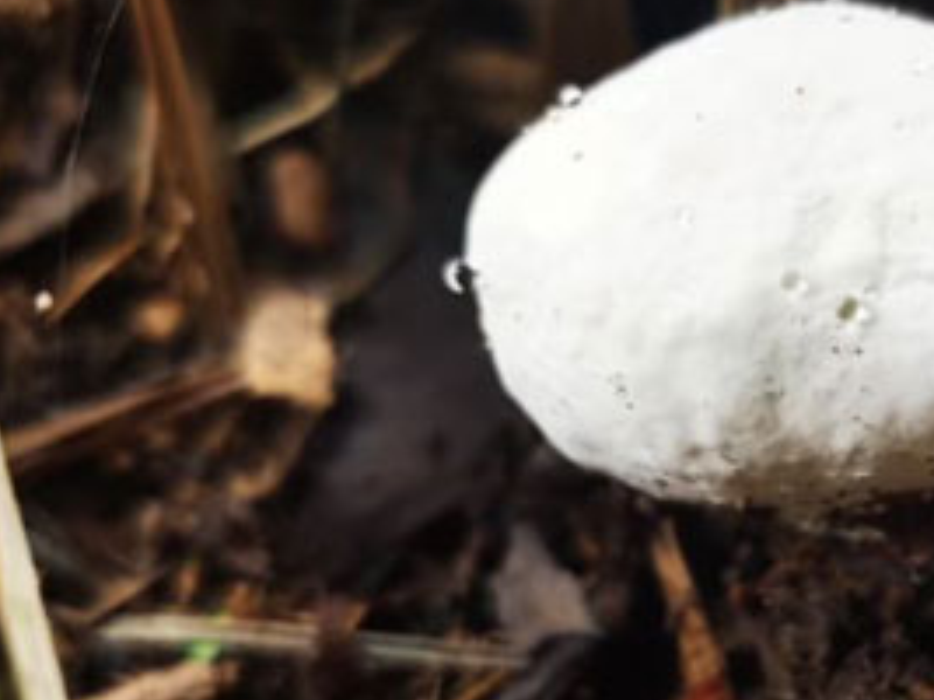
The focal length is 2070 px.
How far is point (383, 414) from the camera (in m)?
0.147
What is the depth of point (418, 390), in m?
0.148
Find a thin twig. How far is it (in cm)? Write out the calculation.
Pixel: (299, 642)
Opposite edges: (103, 628), (526, 656)
Size in the image = √((526 − 103)² + (656 − 628)²) = 424 px
Actual size ≈ 2.8 cm
Distance from the camera = focal length × actual size / size in the image = 2070 × 2.8 / 424 = 13.7 cm
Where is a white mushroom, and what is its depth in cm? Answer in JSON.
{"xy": [802, 260], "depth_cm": 11.3}
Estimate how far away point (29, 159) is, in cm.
15.1
